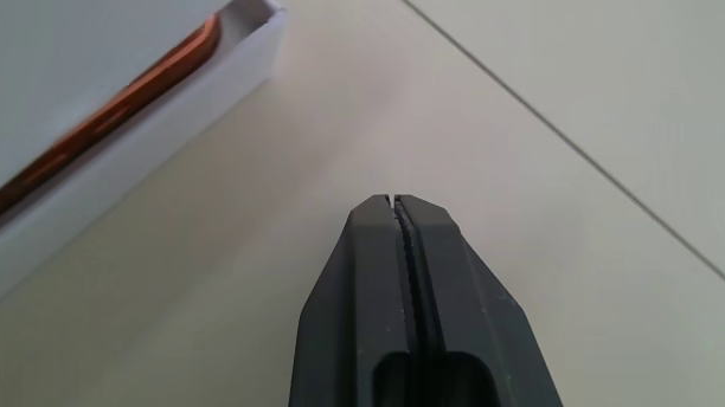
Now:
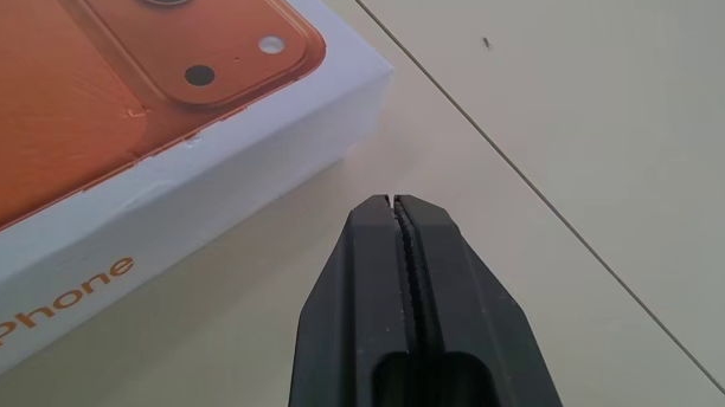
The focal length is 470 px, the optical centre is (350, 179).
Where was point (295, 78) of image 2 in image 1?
moved
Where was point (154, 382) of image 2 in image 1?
out of view
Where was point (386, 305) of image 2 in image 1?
on the gripper
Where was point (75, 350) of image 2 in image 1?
out of view
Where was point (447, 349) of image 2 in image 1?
on the gripper
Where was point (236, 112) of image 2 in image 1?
moved
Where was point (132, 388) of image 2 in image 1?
out of view
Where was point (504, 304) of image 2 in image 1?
on the gripper
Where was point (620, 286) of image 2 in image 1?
[687, 252]
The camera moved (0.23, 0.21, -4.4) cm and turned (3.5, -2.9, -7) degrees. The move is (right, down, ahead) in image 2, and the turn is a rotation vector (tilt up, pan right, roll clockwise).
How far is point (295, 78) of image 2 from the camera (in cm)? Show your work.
In image 1: it moved, so can't triangulate
Depth ~ 12.4 cm
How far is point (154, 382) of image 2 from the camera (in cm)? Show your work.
In image 1: out of view, so can't triangulate
Depth ~ 12.2 cm
